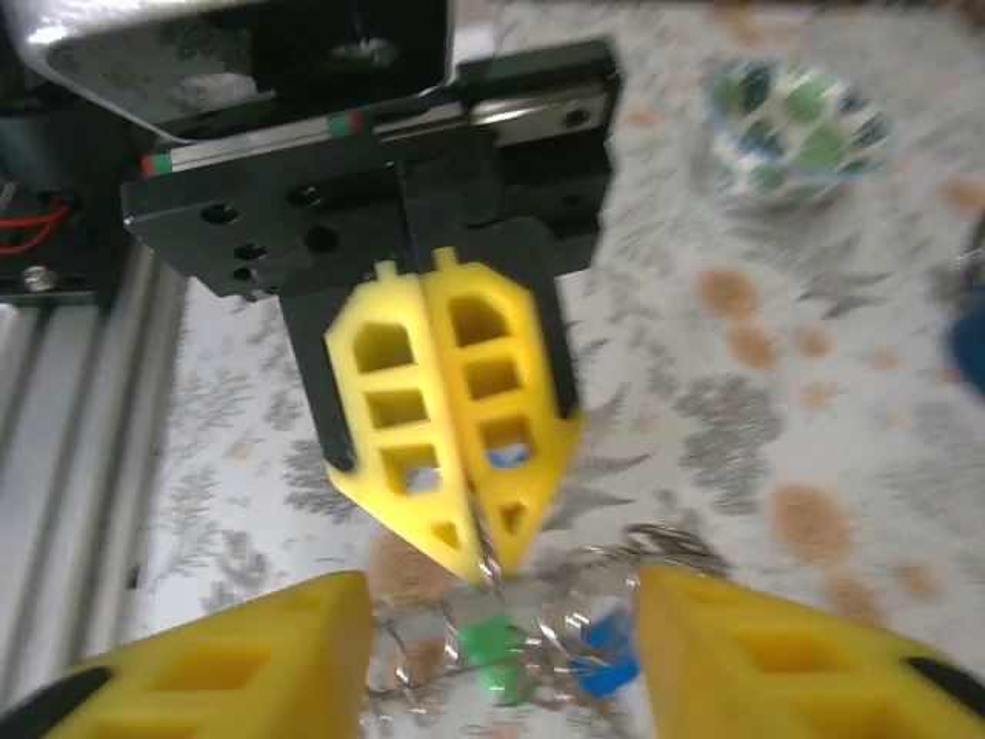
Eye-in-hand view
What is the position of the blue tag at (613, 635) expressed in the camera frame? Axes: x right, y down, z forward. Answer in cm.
(4.9, 11.1, 25.0)

